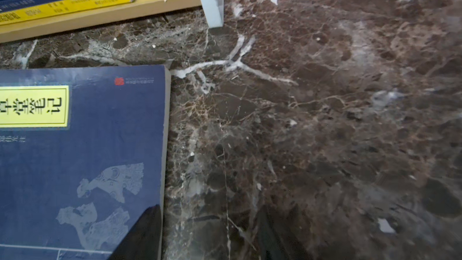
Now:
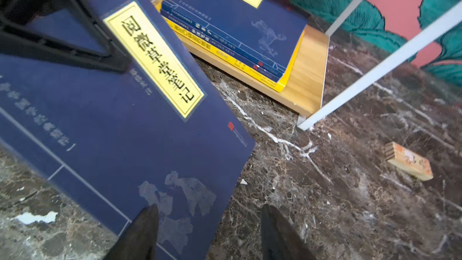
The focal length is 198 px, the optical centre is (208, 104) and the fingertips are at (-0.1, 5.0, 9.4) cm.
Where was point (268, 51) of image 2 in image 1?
out of view
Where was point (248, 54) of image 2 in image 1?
out of view
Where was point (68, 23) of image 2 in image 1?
out of view
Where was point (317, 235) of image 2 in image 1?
[282, 192]
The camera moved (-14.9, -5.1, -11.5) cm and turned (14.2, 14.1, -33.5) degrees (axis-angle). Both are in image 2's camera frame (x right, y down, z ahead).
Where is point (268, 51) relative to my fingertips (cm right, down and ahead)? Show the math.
Match in image 1: out of view, so can't triangulate
Estimated depth ~ 25.7 cm
Right of the camera ~ 7.9 cm
Down from the camera ~ -6.5 cm
From the fingertips = (right, down, depth) - fingertips = (7.9, -6.5, 25.7) - (-0.1, 5.0, 9.4) = (8.0, -11.5, 16.3) cm
Between the fingers? no
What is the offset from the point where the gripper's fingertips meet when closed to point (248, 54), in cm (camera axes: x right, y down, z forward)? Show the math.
Match in image 1: out of view, so can't triangulate
Estimated depth ~ 24.9 cm
Right of the camera ~ 5.1 cm
Down from the camera ~ -5.9 cm
From the fingertips = (right, down, depth) - fingertips = (5.1, -5.9, 24.9) - (-0.1, 5.0, 9.4) = (5.2, -10.9, 15.5) cm
Between the fingers? no
